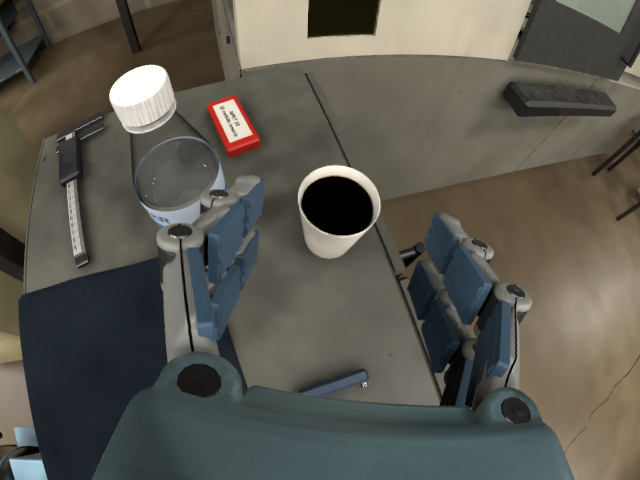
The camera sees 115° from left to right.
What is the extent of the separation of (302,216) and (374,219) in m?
0.058

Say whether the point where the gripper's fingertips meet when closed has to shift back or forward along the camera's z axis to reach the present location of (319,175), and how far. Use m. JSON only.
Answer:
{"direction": "forward", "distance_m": 0.126}

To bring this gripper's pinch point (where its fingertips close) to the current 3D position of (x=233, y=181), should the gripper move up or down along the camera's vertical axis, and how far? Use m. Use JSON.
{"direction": "up", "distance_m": 0.070}

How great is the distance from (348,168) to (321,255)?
0.089 meters

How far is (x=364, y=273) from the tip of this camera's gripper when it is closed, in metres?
0.171

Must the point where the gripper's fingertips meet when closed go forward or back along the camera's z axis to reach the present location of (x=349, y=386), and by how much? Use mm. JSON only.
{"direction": "forward", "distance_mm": 109}

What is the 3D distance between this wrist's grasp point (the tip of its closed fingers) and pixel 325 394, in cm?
16.5

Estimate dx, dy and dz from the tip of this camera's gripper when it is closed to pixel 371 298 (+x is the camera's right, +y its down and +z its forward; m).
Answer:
(0.039, 0.051, 0.156)

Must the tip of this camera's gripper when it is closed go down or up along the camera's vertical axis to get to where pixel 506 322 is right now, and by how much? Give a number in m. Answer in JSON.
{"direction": "down", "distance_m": 0.018}

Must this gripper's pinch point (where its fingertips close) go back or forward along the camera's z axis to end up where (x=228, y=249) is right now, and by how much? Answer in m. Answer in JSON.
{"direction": "back", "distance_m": 0.042}

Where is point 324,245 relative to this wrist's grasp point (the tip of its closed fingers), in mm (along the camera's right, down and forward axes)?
(-7, -1, 125)

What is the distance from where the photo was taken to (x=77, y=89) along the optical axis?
5.575 feet

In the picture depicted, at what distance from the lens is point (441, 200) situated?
1577 mm

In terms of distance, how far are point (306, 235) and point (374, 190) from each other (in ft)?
0.238

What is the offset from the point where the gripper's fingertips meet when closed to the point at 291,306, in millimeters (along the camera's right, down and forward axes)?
(-37, 57, 145)

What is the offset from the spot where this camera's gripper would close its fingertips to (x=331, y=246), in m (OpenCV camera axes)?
(-0.001, 0.000, 0.123)

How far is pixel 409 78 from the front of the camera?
2.503 ft

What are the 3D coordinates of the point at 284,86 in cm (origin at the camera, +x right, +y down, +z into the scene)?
(-5.0, -21.5, 41.1)

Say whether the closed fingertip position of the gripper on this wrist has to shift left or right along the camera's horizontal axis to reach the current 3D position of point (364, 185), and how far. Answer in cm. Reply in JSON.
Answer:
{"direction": "right", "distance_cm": 2.8}

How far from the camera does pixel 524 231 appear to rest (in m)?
1.569
